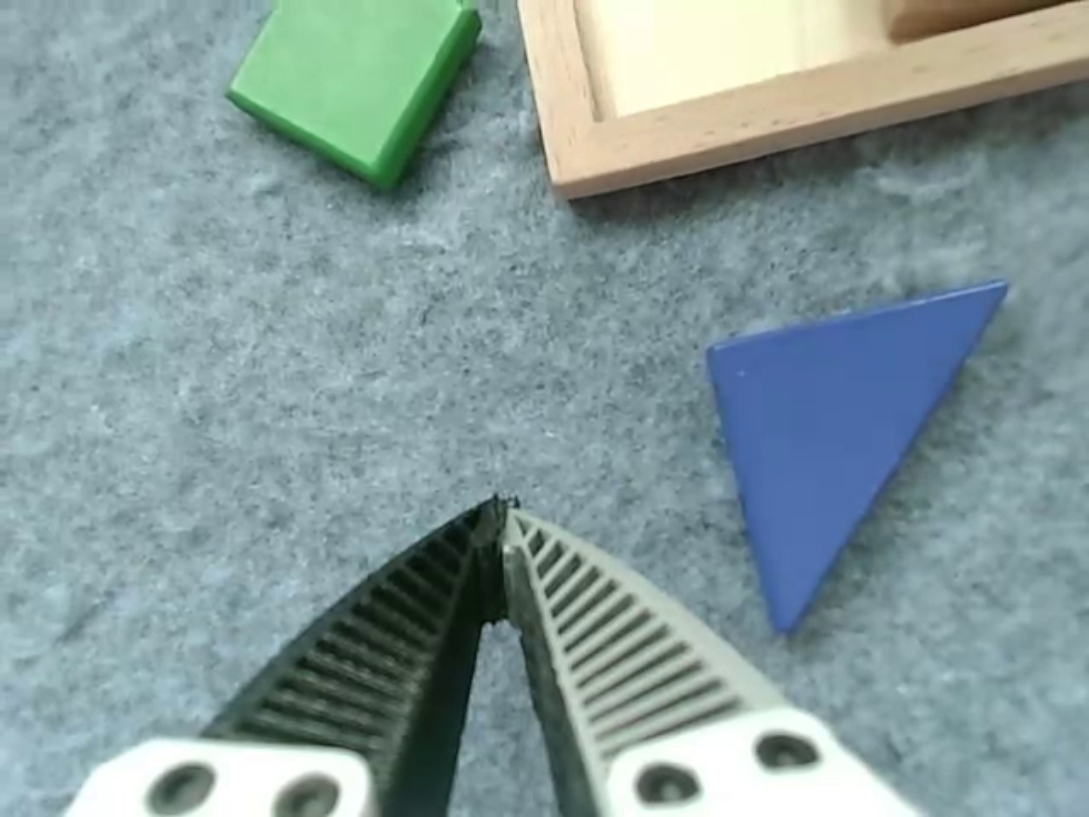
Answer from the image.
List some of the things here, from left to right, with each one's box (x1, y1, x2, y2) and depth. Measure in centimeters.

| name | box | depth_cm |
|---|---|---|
| green block | [228, 0, 480, 189] | 13.6 |
| wooden tray | [519, 0, 1089, 197] | 13.5 |
| blue triangle block | [708, 283, 1007, 631] | 11.9 |

